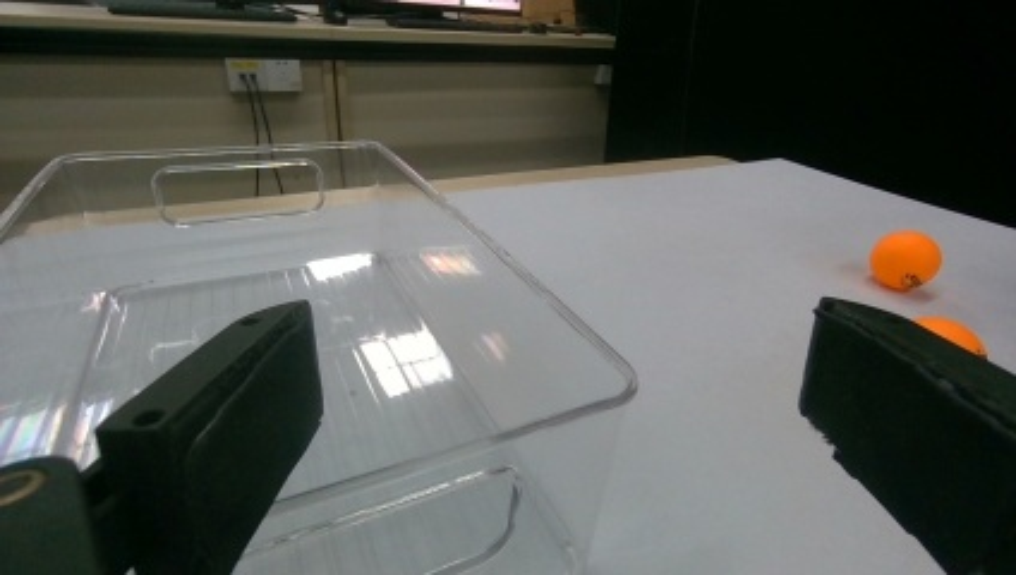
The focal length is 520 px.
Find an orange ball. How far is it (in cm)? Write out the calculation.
Pixel: (904, 257)
Edges: (905, 231), (905, 288)
Span in the image = 288 - 231 = 57 px
True span ≈ 3.9 cm
Depth = focal length · true span / span in the image = 520 · 3.9 / 57 = 35.6 cm
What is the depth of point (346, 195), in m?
0.323
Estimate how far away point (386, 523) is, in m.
0.105
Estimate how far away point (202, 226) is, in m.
0.297
